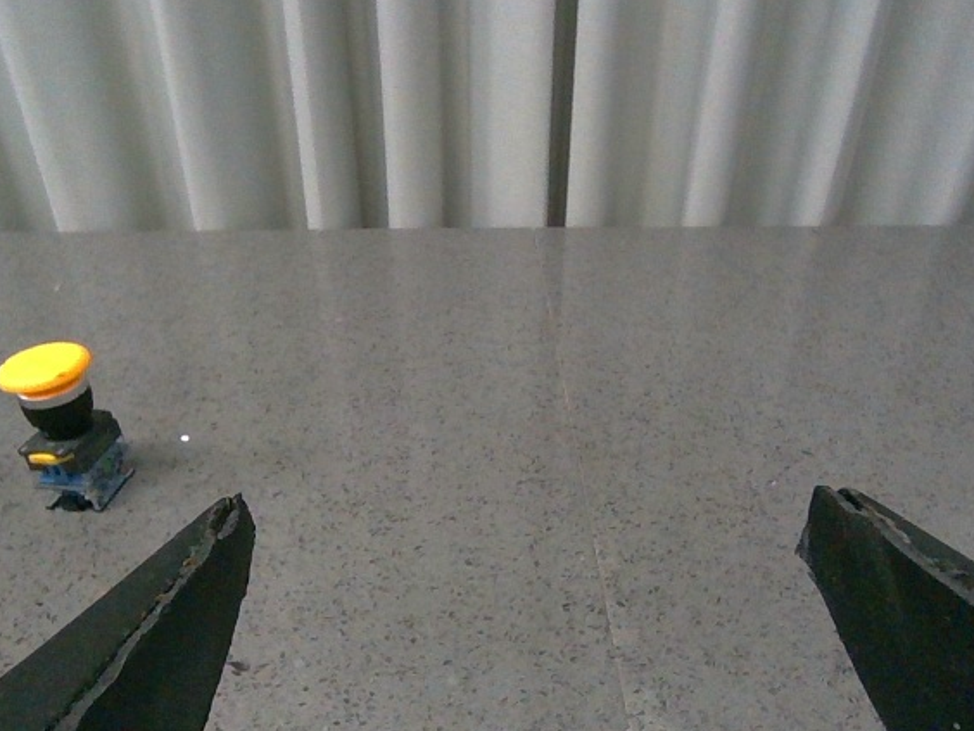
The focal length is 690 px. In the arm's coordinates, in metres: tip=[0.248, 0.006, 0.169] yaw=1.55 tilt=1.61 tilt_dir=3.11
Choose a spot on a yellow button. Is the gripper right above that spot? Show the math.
Yellow button: pixel (57, 425)
Where the gripper would land: below the image
Gap right in the image: about -0.190 m
Gap up in the image: about 0.182 m
Image right, in the arm's axes = (cos(yaw), sin(yaw)) = (cos(1.55), sin(1.55)) = (0.021, 1.000)
Image up, in the arm's axes = (-sin(yaw), cos(yaw)) = (-1.000, 0.021)
Move = gap right * image right + gap up * image up = -0.190 * (0.021, 1.000) + 0.182 * (-1.000, 0.021) = (-0.186, -0.186) m
Goal = tip + move = (0.248, 0.006) + (-0.186, -0.186) = (0.062, -0.180) m
Distance to move = sqrt((-0.186)^2 + (-0.186)^2) = 0.263 m
Lined up (within 0.02 m)? 0.263 >= 0.02, so no
